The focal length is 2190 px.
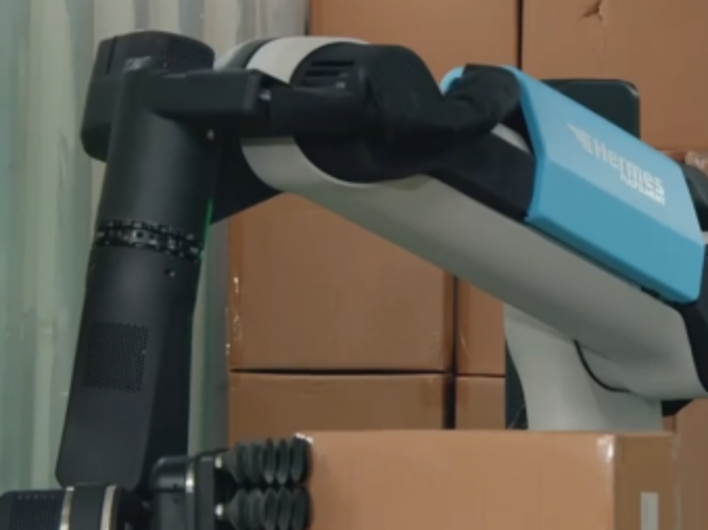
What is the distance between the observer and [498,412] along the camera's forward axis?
4596 millimetres

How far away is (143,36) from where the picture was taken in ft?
7.77

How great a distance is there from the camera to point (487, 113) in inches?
92.8

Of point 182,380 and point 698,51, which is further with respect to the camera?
point 698,51

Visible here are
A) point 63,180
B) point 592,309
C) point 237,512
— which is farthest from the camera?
point 63,180

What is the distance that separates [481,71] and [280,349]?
2.31 meters

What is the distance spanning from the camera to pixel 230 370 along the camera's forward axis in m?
4.73

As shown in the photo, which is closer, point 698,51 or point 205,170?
point 205,170

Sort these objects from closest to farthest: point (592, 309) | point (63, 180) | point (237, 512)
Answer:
point (237, 512)
point (592, 309)
point (63, 180)

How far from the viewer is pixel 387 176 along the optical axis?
2338 millimetres

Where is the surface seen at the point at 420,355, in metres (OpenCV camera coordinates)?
(0.14, 0.19, 4.63)

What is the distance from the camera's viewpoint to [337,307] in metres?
4.65

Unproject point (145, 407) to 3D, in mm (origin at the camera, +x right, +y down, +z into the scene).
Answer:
(-203, 140, 2192)

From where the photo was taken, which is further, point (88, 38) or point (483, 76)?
point (88, 38)

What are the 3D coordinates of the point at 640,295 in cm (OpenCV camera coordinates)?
(35, 4, 269)

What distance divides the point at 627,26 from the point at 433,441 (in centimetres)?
239

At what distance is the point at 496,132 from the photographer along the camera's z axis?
2420mm

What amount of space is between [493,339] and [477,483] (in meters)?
2.31

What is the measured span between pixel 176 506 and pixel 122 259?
0.25 m

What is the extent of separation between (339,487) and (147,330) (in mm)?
286

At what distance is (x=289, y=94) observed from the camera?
2259mm

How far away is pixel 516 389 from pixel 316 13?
6.38 ft

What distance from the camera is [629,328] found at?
2.74m
